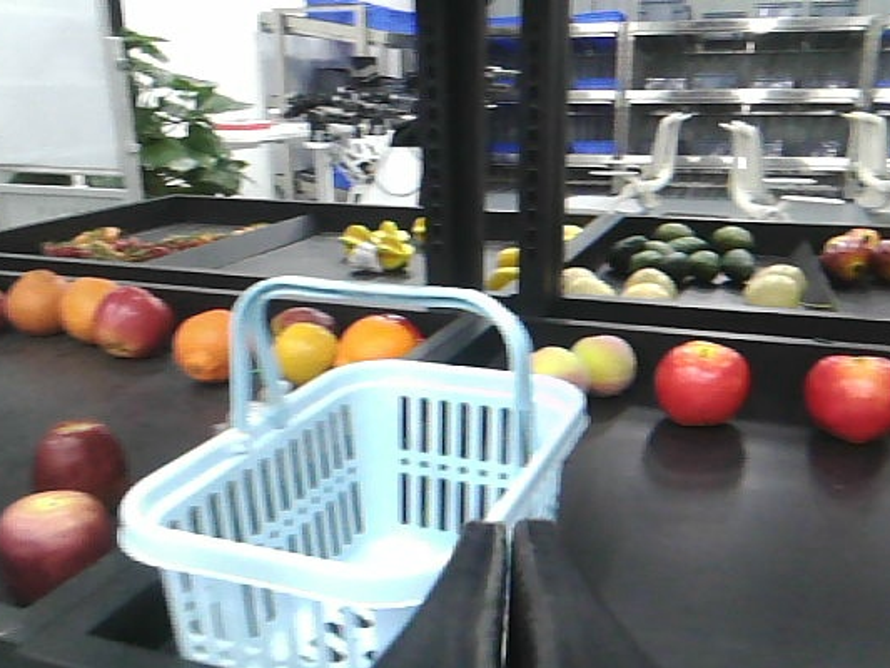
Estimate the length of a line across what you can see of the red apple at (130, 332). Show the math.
Real size ≈ 9.4 cm
Opposite edges: (123, 356), (145, 290)
Size in the image = sqrt((145 - 123)^2 + (356 - 290)^2) = 70 px
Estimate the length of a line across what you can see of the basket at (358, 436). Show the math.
Real size ≈ 23.3 cm
Opposite edges: (165, 598), (509, 312)
Size in the image = sqrt((509 - 165)^2 + (598 - 312)^2) = 447 px
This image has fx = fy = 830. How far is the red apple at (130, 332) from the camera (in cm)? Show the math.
Distance from the camera = focal length * real size / size in the image = 830 * 9.4 / 70 = 111.5 cm
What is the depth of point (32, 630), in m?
0.465
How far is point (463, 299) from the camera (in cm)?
45.0
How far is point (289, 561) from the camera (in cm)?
37.4
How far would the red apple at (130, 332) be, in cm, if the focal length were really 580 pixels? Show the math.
Distance from the camera = focal length * real size / size in the image = 580 * 9.4 / 70 = 77.9 cm
